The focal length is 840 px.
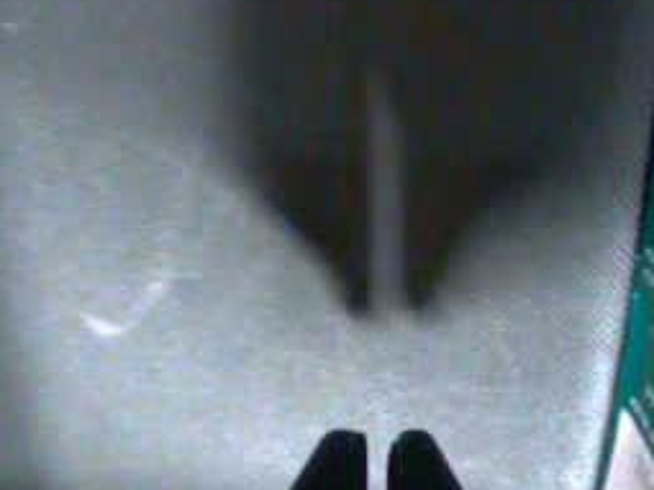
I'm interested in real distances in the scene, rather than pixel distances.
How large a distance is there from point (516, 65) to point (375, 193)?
2.3 centimetres

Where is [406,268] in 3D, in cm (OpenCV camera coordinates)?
(1.0, 0.3, 10.9)

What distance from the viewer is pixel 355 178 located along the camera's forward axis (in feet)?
0.339

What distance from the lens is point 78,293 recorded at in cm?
11.2

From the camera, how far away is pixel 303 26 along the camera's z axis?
95 mm

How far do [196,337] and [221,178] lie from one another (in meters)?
0.023

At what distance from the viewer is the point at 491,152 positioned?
10.1cm

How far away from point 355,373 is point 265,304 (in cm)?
1.6

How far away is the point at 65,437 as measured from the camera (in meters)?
0.123

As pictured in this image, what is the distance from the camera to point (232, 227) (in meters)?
0.107

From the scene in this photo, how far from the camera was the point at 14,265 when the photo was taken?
11.1 centimetres

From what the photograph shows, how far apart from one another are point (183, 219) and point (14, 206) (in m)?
0.021

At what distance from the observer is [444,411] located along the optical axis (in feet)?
0.388

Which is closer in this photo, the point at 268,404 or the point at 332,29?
the point at 332,29

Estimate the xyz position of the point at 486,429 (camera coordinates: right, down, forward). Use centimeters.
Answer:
(2.3, 2.6, 11.9)

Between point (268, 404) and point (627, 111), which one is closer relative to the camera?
point (627, 111)

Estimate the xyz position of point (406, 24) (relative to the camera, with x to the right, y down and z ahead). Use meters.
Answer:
(0.009, -0.026, 0.095)

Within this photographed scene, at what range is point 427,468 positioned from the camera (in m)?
0.083

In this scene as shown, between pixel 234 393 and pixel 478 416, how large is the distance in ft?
0.112
